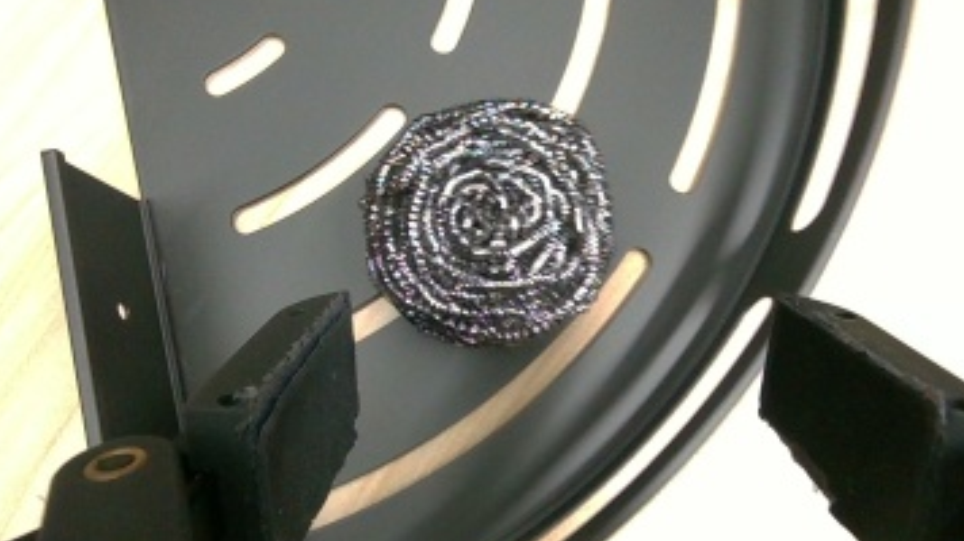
Which vertical edge of the frame is not the closest one to the tray at pixel [748, 50], left or right? left
If the tray at pixel [748, 50] were knocked straight sideways toward the farther of the photo's left and right edges, which edge would it head for, left or right? left
